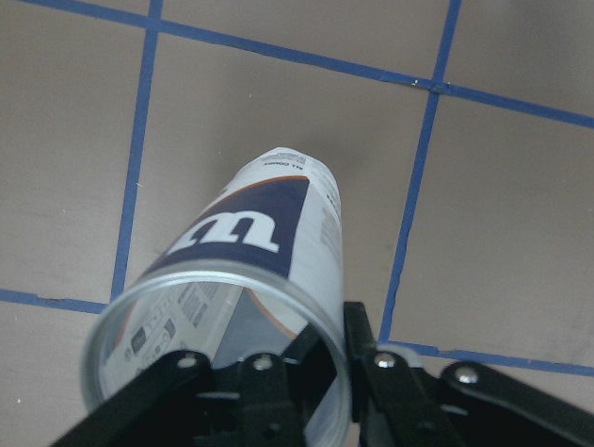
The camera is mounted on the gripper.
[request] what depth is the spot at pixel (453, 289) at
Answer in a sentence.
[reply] Measured from the camera, the spot at pixel (453, 289) is 0.408 m away.
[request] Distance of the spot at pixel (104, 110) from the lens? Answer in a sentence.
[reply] The spot at pixel (104, 110) lies at roughly 0.358 m from the camera.
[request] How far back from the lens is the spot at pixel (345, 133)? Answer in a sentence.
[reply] The camera depth at the spot at pixel (345, 133) is 0.379 m.
